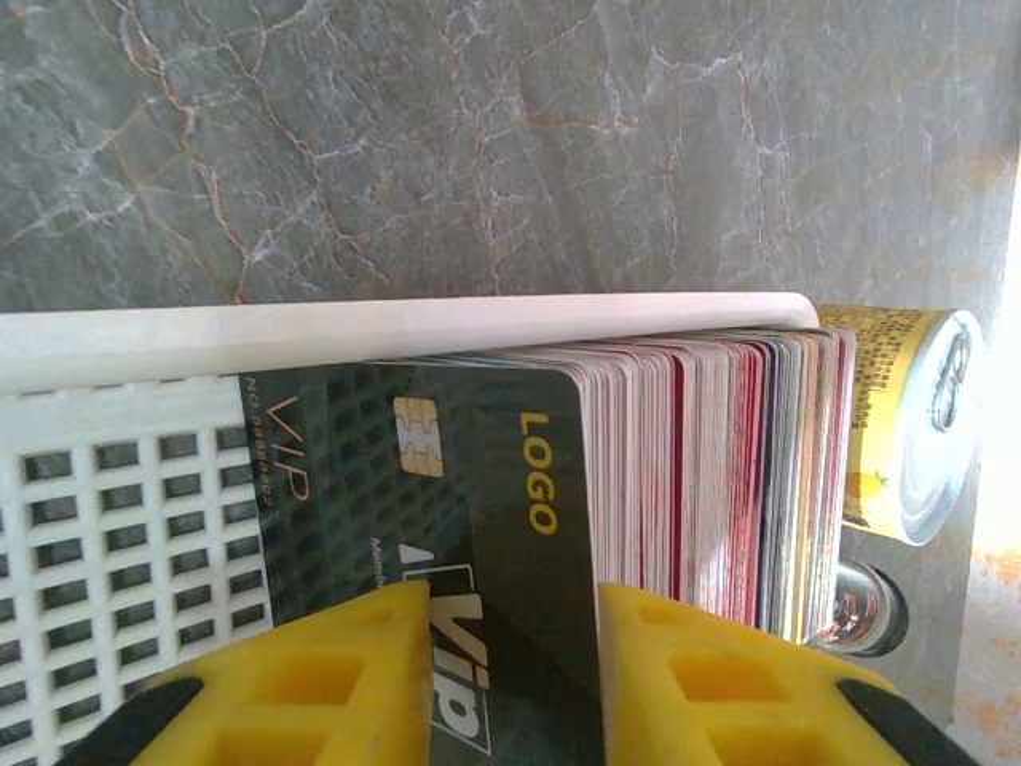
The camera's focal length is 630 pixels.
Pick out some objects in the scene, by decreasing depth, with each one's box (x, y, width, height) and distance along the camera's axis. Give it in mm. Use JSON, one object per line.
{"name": "yellow can", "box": [817, 305, 167, 241], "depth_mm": 180}
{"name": "white plastic basket", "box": [0, 294, 817, 470], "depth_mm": 109}
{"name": "black VIP card", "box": [241, 364, 362, 400], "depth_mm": 86}

